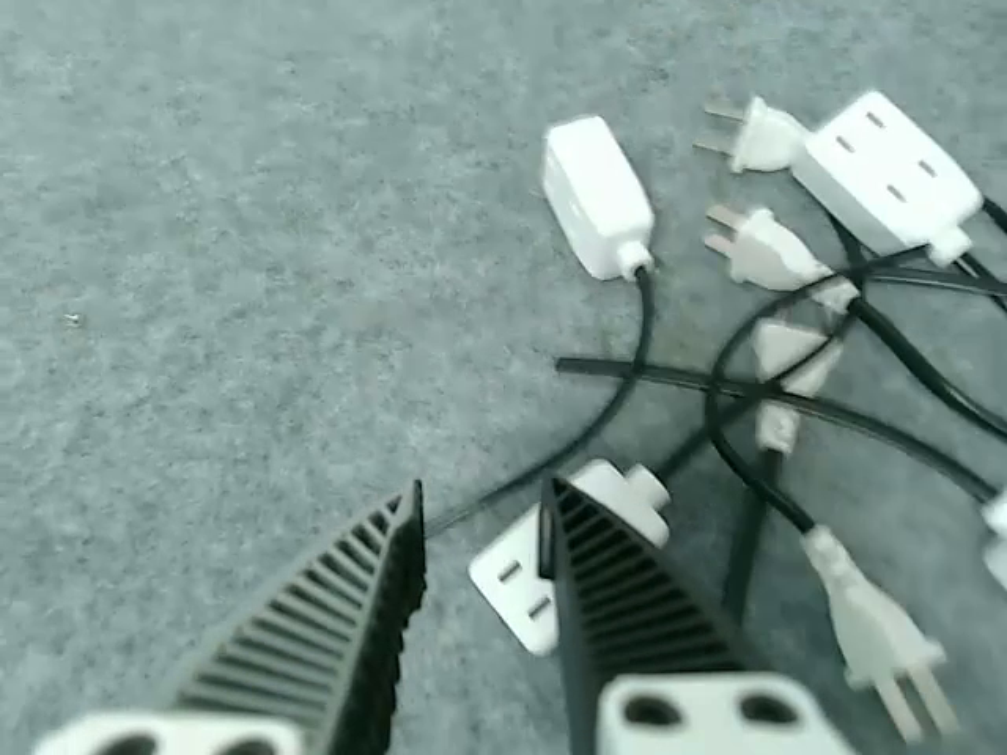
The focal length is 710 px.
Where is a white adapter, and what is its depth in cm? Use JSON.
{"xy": [505, 570], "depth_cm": 17.9}
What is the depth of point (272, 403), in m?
0.201
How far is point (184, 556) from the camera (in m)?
0.195
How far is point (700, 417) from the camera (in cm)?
19.3
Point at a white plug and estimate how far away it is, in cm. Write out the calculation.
Location: (878, 173)
Edge pixels: (827, 124), (961, 252)
Size in pixels = √((961 − 827)² + (252 − 124)²) = 185 px
Real size ≈ 4.7 cm
Distance = focal length × real size ÷ size in pixels = 710 × 4.7 ÷ 185 = 18.0 cm
